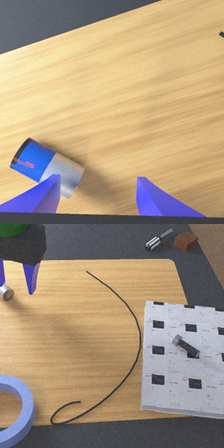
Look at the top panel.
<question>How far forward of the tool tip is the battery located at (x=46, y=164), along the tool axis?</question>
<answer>About 0.7 cm.</answer>
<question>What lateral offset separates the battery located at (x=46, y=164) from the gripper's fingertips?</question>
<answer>Left 3.8 cm.</answer>
